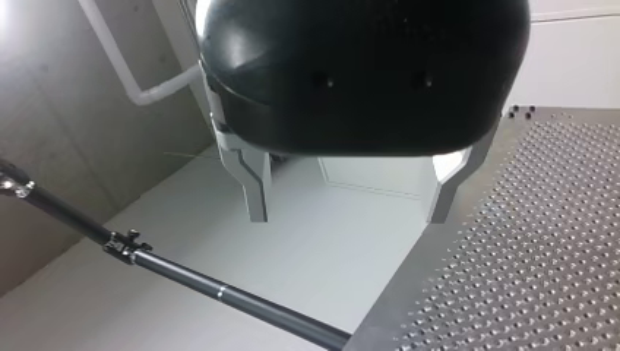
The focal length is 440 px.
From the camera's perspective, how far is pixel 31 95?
2.040 m

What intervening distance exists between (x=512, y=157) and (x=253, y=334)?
3.624 ft

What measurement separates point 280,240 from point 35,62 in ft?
4.551

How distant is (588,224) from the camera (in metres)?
0.583

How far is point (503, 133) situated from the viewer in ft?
2.702

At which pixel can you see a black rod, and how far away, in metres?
(220, 291), 0.709 metres

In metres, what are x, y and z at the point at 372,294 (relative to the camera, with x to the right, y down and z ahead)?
(0.195, 0.359, 1.515)

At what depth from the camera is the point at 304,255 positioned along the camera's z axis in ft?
5.829

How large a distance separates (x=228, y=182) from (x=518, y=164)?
1909mm

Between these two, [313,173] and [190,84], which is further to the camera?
[190,84]

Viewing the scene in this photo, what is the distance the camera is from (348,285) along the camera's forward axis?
1572 millimetres

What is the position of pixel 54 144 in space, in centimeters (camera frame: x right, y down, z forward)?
(-125.7, -21.9, 215.6)

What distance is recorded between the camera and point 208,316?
166.7 centimetres

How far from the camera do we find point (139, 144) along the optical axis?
99.64 inches

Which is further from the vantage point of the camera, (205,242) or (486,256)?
(205,242)

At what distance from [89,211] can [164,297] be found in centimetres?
84.1

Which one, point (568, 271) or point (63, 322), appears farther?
point (63, 322)

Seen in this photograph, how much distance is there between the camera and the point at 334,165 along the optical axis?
2.048 m
